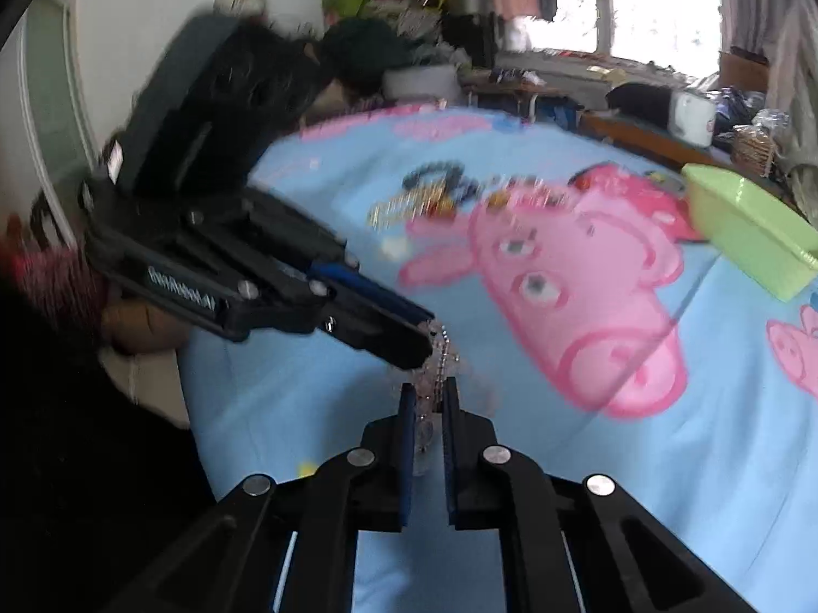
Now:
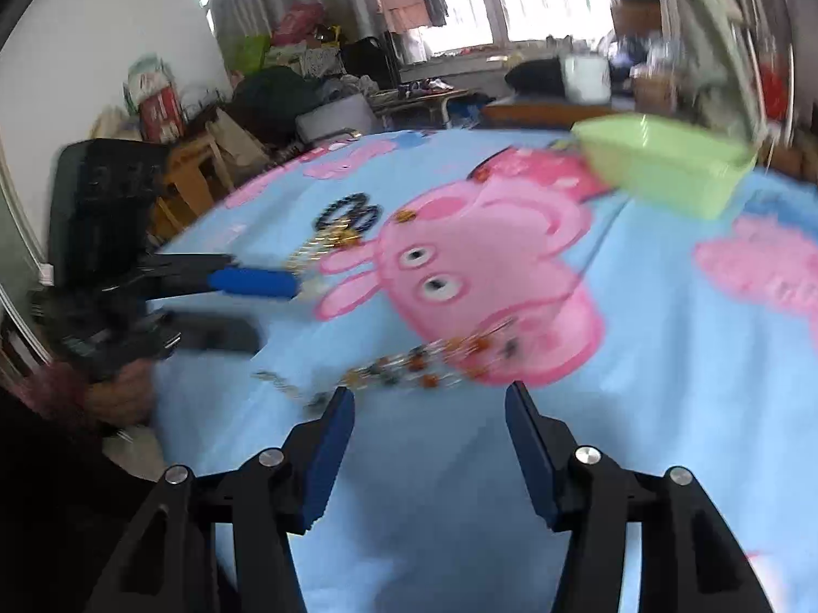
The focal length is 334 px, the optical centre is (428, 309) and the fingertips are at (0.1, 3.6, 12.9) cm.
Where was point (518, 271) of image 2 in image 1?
[616, 295]
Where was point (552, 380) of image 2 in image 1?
[636, 417]
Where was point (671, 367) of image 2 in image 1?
[734, 434]
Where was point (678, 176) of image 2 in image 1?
[769, 248]
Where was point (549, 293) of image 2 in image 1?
[644, 328]
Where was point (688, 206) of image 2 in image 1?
[769, 280]
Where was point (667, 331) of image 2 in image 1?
[737, 398]
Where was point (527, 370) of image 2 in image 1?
[615, 401]
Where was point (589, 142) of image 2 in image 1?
[698, 186]
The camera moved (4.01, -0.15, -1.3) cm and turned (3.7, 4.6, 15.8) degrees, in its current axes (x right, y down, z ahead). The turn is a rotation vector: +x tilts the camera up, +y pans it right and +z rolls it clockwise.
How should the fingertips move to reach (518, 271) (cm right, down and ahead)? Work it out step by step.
Same point in image 1: (616, 295)
Lens distortion: too large to triangulate
Estimated depth ≈ 20.9 cm
Right of the camera ≈ 5.8 cm
Down from the camera ≈ -2.5 cm
Offset = (right, down, depth) - fingertips = (5.8, -2.5, 20.9) - (0.1, 3.6, 12.9) = (5.7, -6.1, 8.0) cm
If I closed now, would that point be between the fingertips? no
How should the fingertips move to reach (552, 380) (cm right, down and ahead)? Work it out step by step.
Same point in image 1: (636, 417)
Lens distortion: too large to triangulate
Estimated depth ≈ 14.6 cm
Right of the camera ≈ 5.8 cm
Down from the camera ≈ 3.3 cm
Offset = (right, down, depth) - fingertips = (5.8, 3.3, 14.6) - (0.1, 3.6, 12.9) = (5.7, -0.3, 1.7) cm
If I closed now, would that point be between the fingertips? no
